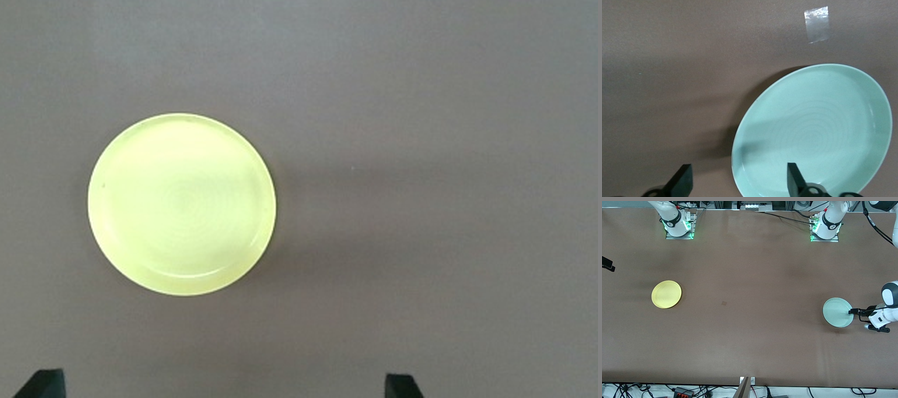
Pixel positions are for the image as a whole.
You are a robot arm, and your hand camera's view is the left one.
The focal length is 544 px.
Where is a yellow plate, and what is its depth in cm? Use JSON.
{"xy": [182, 205], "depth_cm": 54.8}
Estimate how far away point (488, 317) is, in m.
0.57
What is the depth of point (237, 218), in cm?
54.7
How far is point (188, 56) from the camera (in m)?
0.52
